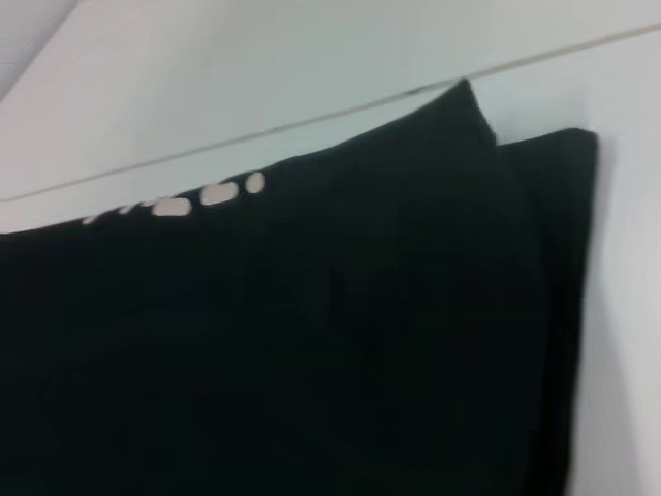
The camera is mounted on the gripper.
Does the spot at (605,234) appear closer to the camera than the shirt located at (290,342) in this picture?

Yes

How far into the scene is the spot at (180,35), counting from the camera? Report lengths in millimetres. Roughly is fine. Tell me briefly.

693 mm from the camera.

Find the distance between the shirt located at (290,342) and the spot at (597,389). Report lengths in millimetres. Roughly is fine. Tell me briefly.

142 mm

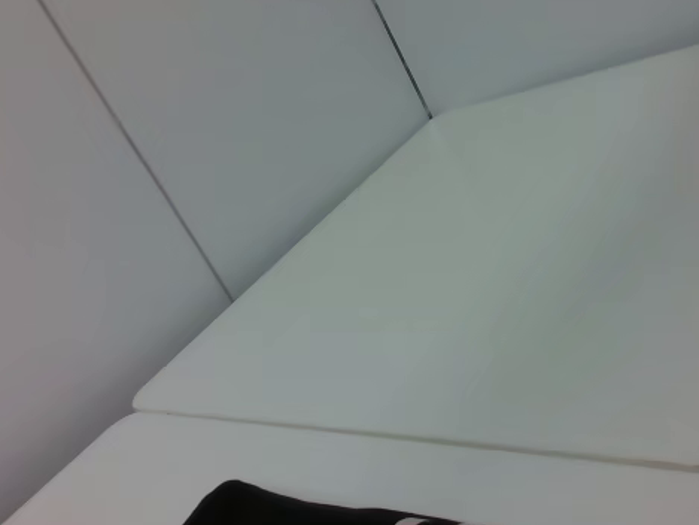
Does the spot at (464,103) appear closer to the camera than the spot at (14,114) in this picture?

No

How far into the scene is the spot at (327,415), counting from the camera? Report lengths in millimetres. Roughly is fine. Tell me briefly.

670 mm from the camera.

Find the distance between the spot at (283,75) and the spot at (620,521). Report lengths in millimetres. Roughly is fine. Tell me briefly.

736 mm

